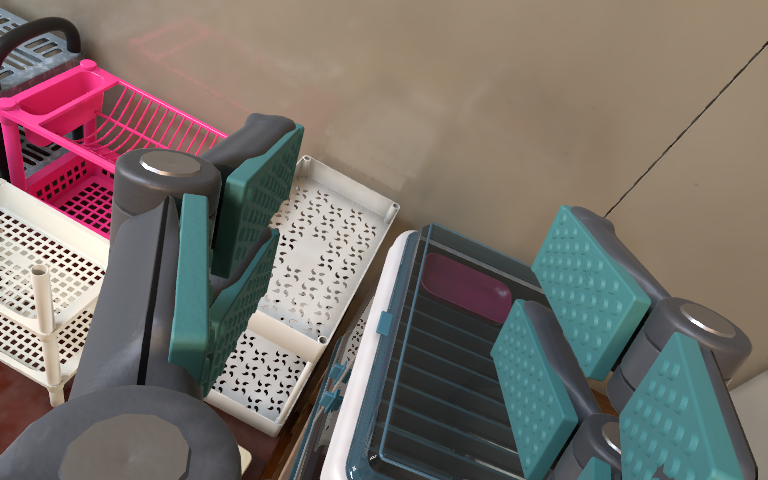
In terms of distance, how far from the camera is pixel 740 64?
26.49 inches

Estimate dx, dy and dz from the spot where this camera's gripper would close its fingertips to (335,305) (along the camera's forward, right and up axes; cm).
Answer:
(64.3, -7.8, -8.9)

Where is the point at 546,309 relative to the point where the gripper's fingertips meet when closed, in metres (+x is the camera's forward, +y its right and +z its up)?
(0.015, 0.040, -0.011)

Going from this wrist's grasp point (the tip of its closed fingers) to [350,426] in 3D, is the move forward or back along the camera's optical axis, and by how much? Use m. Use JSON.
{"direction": "forward", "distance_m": 0.372}

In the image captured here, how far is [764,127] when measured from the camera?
0.71 metres

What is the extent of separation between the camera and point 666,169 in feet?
2.57

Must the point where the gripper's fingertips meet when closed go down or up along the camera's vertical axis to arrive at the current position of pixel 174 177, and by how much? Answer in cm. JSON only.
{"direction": "up", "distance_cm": 1.8}

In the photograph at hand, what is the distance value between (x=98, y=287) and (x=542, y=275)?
2.361 ft

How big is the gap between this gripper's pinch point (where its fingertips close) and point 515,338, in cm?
3.7

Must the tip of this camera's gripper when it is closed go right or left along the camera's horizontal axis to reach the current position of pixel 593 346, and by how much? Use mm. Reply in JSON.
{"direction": "right", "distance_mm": 35}

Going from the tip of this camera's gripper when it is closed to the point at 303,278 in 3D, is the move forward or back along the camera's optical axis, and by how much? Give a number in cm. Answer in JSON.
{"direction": "forward", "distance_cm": 65.5}

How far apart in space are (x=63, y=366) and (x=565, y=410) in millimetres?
873

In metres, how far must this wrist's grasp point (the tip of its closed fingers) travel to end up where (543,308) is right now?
0.04

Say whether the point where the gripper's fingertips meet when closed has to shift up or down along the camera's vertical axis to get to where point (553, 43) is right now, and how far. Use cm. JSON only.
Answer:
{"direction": "up", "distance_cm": 28.5}

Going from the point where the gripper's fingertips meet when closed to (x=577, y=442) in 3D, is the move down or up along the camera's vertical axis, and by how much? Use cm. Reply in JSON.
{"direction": "down", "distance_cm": 3.2}

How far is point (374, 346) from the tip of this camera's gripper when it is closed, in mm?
458

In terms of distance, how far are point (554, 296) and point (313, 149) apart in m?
0.88

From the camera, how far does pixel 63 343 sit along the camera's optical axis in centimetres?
81.0

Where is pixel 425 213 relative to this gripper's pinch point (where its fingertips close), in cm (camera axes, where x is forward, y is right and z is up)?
(84.3, 7.3, 5.8)

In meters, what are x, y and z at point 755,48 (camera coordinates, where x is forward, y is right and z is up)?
(0.657, 0.472, 0.243)
